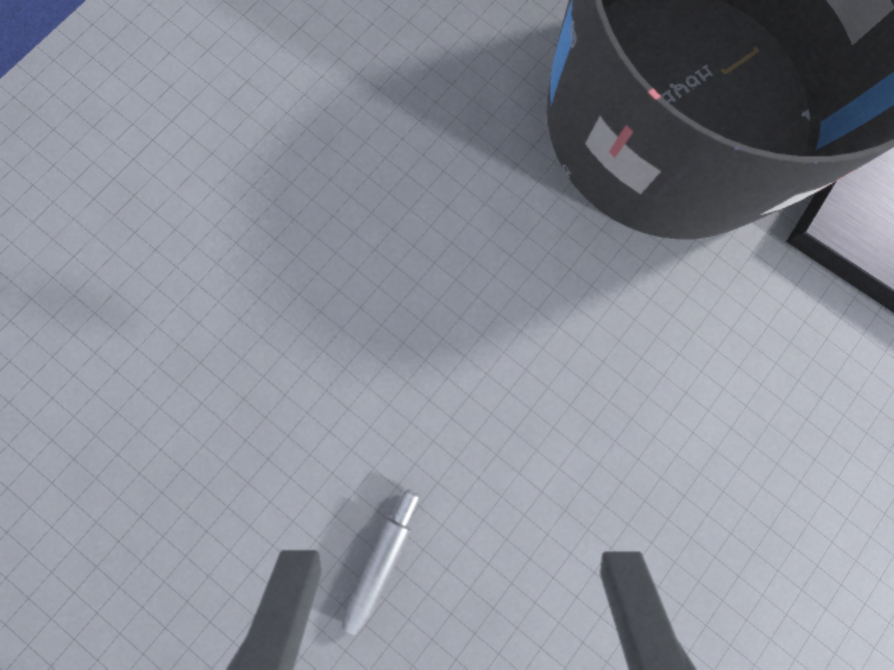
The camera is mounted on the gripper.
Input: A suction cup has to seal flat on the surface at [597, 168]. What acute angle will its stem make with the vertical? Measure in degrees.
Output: 86
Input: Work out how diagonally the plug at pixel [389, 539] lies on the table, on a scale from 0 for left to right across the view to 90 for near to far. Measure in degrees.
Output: 65
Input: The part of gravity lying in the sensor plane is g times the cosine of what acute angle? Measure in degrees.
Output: 80
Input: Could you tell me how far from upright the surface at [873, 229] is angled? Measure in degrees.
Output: 90
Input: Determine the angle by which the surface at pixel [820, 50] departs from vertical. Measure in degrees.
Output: 5
